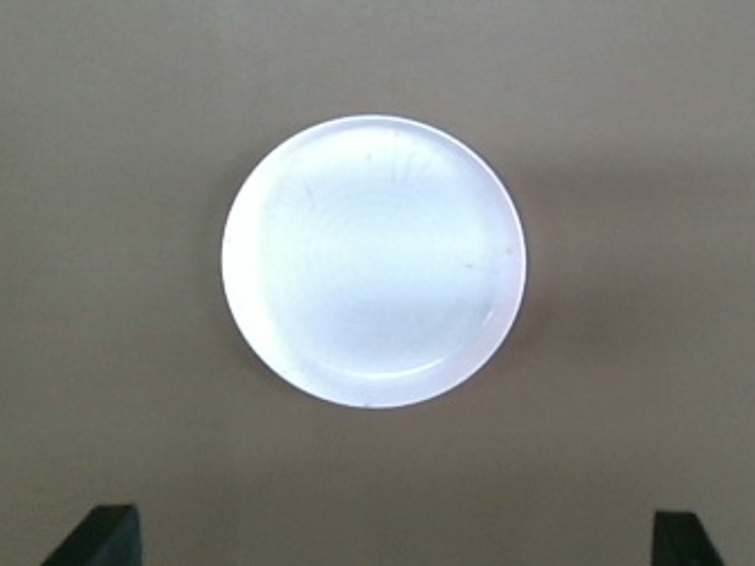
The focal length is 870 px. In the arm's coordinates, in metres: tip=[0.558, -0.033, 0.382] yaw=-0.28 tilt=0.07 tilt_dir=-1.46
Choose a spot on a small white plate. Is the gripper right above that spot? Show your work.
Small white plate: pixel (376, 261)
Spot straight below the gripper: (424, 202)
Error right in the picture ~ -0.030 m
Error up in the picture ~ -0.037 m
Picture right, in the arm's axes = (cos(yaw), sin(yaw)) = (cos(-0.28), sin(-0.28)) = (0.961, -0.276)
Picture up, in the arm's axes = (-sin(yaw), cos(yaw)) = (0.276, 0.961)
Move = error right * picture right + error up * picture up = -0.030 * (0.961, -0.276) + (-0.037) * (0.276, 0.961) = (-0.039, -0.027) m
Target = tip + move = (0.558, -0.033) + (-0.039, -0.027) = (0.519, -0.060) m
Length of the move = sqrt((-0.039)**2 + (-0.027)**2) = 0.047 m
Lined up (within 0.02 m)? 0.047 >= 0.02, so no
